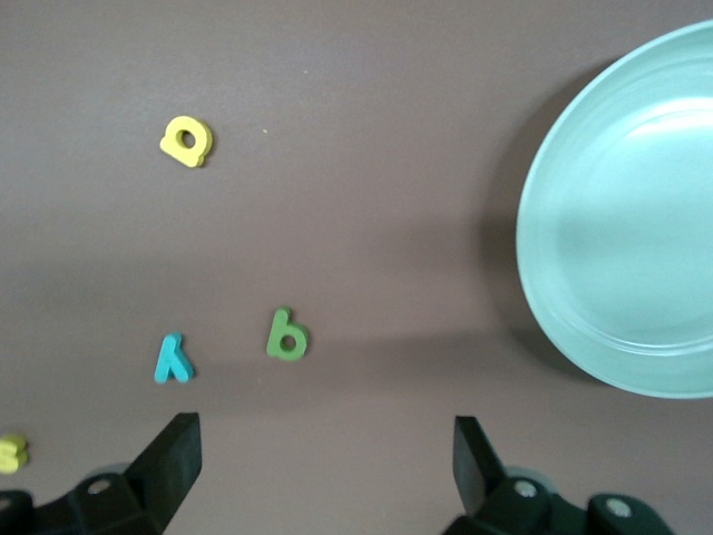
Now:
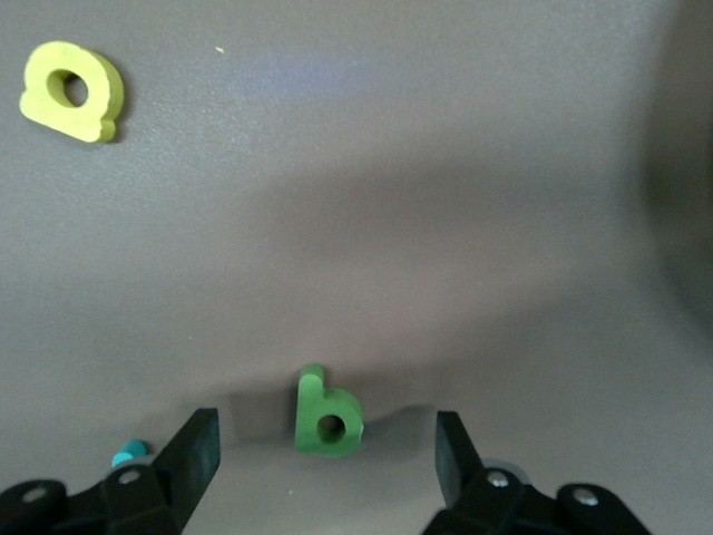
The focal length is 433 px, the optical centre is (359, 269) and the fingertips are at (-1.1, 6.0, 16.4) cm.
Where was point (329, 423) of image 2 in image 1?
[288, 339]
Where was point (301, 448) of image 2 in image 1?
[269, 354]
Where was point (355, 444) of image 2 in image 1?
[301, 354]
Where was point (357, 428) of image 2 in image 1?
[302, 345]
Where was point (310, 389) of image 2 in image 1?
[280, 319]
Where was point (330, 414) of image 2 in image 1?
[289, 335]
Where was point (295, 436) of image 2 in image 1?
[267, 346]
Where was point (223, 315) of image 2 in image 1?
[240, 270]
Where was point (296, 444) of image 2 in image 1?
[267, 351]
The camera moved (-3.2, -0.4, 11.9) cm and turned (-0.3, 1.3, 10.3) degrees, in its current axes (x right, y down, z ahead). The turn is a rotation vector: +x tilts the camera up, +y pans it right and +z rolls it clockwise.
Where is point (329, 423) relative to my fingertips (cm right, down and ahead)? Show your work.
Match in image 1: (288, 339)
Lens distortion: small
Without the rotation = (288, 339) rotated by (0.3, -1.3, -10.3) degrees = (292, 349)
Shift in y = 349 − 423 = -74 px
Pixels from centre = 349 − 269 = 80 px
Depth = (focal length × move down − pixels from centre × move ahead) ÷ shift = (433 × (-0.4) − 80 × 11.9) ÷ (-74) = (-173.2 − 952) ÷ (-74) = -1125.2 ÷ (-74) = 15.2 cm
Right of the camera = (x − centre x) × depth ÷ focal length = (329 − 359) × 15.2 ÷ 433 = -1.1 cm
Down from the camera = (y − centre y) × depth ÷ focal length = (423 − 269) × 15.2 ÷ 433 = 5.4 cm
From the fingertips = (right, down, depth) − fingertips = (-1.1, 5.4, 15.2) − (-1.1, 6.0, 16.4) = (0.0, -0.6, -1.2) cm
Between the fingers? yes
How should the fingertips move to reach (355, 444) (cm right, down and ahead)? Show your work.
Match in image 1: (301, 354)
Lens distortion: small
Without the rotation = (301, 354) rotated by (0.3, -1.3, -10.3) degrees = (307, 362)
Shift in y = 362 − 444 = -82 px
Pixels from centre = 362 − 269 = 93 px
Depth = (focal length × move down − pixels from centre × move ahead) ÷ shift = (433 × (-0.4) − 93 × 11.9) ÷ (-82) = (-173.2 − 1106.7) ÷ (-82) = -1279.9 ÷ (-82) = 15.6 cm
Right of the camera = (x − centre x) × depth ÷ focal length = (355 − 359) × 15.6 ÷ 433 = -0.1 cm
Down from the camera = (y − centre y) × depth ÷ focal length = (444 − 269) × 15.6 ÷ 433 = 6.3 cm
From the fingertips = (right, down, depth) − fingertips = (-0.1, 6.3, 15.6) − (-1.1, 6.0, 16.4) = (1.0, 0.3, -0.8) cm
Between the fingers? yes
